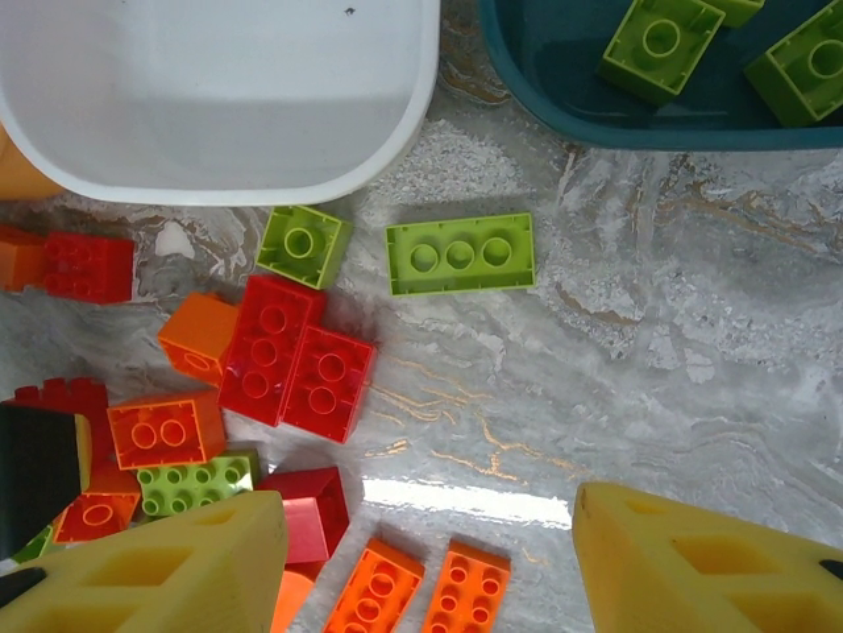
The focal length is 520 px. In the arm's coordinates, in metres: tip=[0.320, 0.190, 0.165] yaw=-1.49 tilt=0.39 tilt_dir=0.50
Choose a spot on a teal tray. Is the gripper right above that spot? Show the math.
Teal tray: pixel (545, 45)
Going straight down, the gripper lands at: (480, 364)
Error right in the picture ≈ 0.030 m
Error up in the picture ≈ 0.138 m
Picture right, in the arm's axes = (cos(yaw), sin(yaw)) = (cos(-1.49), sin(-1.49)) = (0.081, -0.997)
Picture up, in the arm's axes = (-sin(yaw), cos(yaw)) = (0.997, 0.081)
Move = error right × picture right + error up × picture up = 0.030 × (0.081, -0.997) + 0.138 × (0.997, 0.081) = (0.140, -0.019) m
Goal = tip + move = (0.320, 0.190) + (0.140, -0.019) = (0.460, 0.171) m
Distance to move = √(0.140² + (-0.019)²) = 0.141 m
Lined up (within 0.02 m)? 0.141 ≥ 0.02, so no
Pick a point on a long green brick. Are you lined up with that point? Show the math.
Long green brick: pixel (171, 488)
Going straight down, the gripper lands at: (480, 364)
Error right in the picture ≈ -0.158 m
Error up in the picture ≈ -0.063 m
Picture right, in the arm's axes = (cos(yaw), sin(yaw)) = (cos(-1.49), sin(-1.49)) = (0.081, -0.997)
Picture up, in the arm's axes = (-sin(yaw), cos(yaw)) = (0.997, 0.081)
Move = error right × picture right + error up × picture up = -0.158 × (0.081, -0.997) + (-0.063) × (0.997, 0.081) = (-0.076, 0.152) m
Goal = tip + move = (0.320, 0.190) + (-0.076, 0.152) = (0.244, 0.342) m
Distance to move = √((-0.076)² + 0.152²) = 0.170 m
Lined up (within 0.02 m)? 0.170 ≥ 0.02, so no
